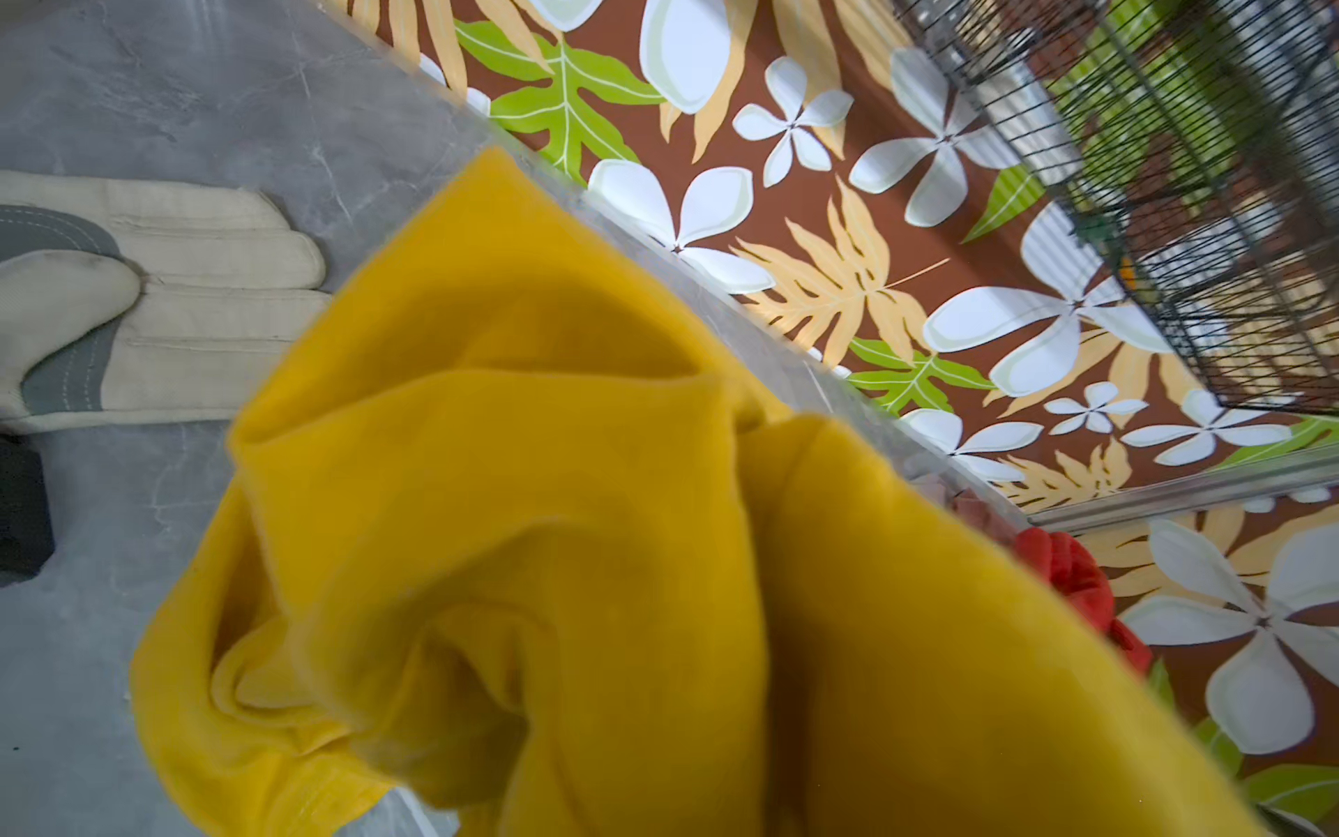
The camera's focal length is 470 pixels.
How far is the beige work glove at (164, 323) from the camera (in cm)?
26.5
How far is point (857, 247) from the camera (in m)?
0.49
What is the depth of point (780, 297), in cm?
55.7
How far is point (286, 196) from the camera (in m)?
0.32
